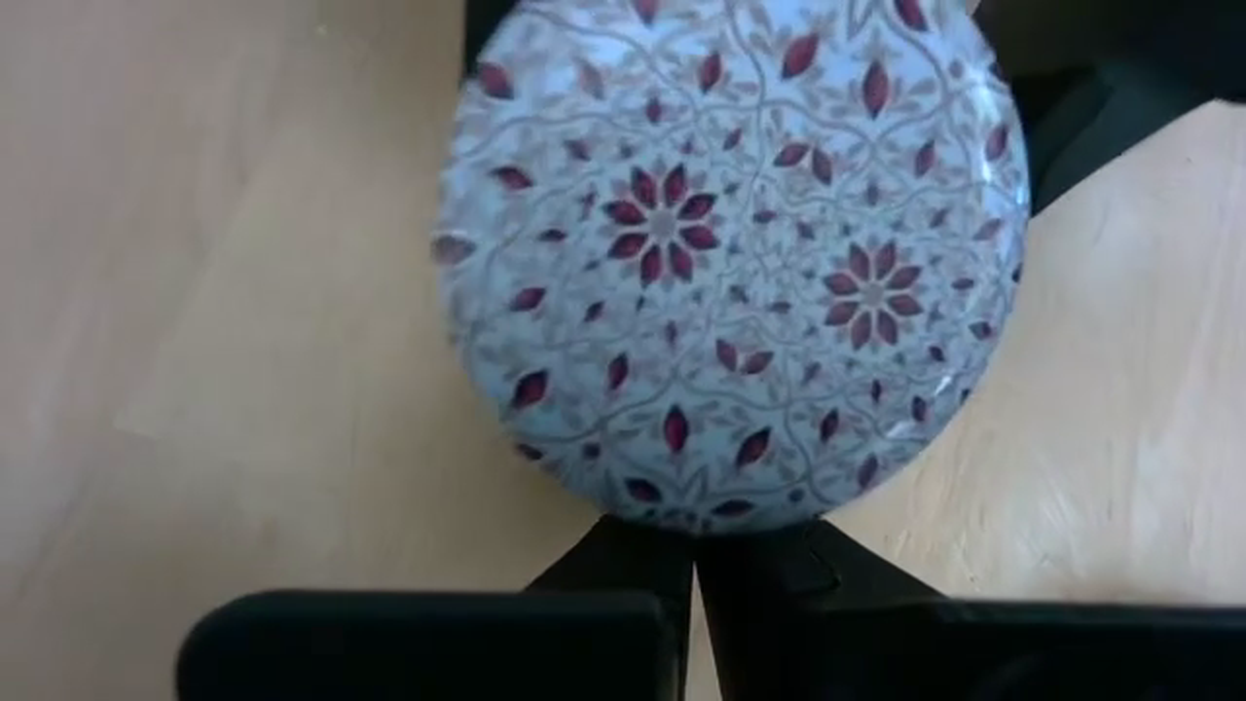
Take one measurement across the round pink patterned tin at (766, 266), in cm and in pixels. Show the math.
Actual size ≈ 6.8 cm
Edges: (440, 266), (1019, 266)
Apparent size = 1019 - 440 = 579 px
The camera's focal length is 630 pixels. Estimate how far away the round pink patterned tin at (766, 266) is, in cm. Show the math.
Distance from the camera = focal length × actual size / apparent size = 630 × 6.8 / 579 = 7.4 cm
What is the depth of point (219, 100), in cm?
10.4
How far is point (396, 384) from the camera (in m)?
0.105
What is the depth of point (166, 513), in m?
0.093
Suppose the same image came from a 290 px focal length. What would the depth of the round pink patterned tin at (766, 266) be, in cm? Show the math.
Distance from the camera = focal length × actual size / apparent size = 290 × 6.8 / 579 = 3.4 cm
